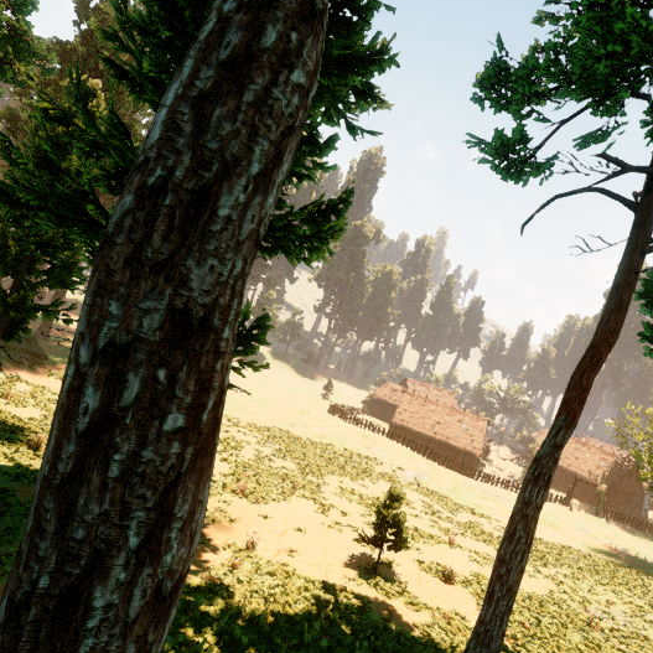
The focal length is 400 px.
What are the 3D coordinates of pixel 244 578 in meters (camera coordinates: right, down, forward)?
(-2.77, 8.51, 13.37)

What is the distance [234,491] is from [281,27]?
21780 mm

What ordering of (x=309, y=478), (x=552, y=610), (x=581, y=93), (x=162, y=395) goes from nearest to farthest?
1. (x=162, y=395)
2. (x=581, y=93)
3. (x=552, y=610)
4. (x=309, y=478)

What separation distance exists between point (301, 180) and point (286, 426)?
28422mm

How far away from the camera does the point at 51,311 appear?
17.7 metres

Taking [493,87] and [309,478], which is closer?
[493,87]

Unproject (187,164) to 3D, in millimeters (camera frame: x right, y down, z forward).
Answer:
(-868, -1013, 2483)

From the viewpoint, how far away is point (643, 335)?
12237 millimetres

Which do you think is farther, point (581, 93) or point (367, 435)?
point (367, 435)

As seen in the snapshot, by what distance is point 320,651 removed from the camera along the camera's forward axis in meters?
10.2

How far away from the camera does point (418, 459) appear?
41979 mm

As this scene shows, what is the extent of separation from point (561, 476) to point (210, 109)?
71.9m

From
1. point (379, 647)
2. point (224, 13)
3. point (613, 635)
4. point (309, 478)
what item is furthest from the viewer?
point (309, 478)

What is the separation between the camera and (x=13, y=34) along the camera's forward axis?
12.2m

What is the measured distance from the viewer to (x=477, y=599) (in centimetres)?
1656

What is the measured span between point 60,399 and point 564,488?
71546 mm

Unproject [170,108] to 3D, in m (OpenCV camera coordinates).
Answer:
(-1.02, -1.42, 2.59)

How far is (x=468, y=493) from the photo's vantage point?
38.5 m

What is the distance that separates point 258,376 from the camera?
225ft

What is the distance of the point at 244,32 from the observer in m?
2.66

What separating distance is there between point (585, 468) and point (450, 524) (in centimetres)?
4267

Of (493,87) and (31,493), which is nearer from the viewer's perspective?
(493,87)

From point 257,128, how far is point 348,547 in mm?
19678
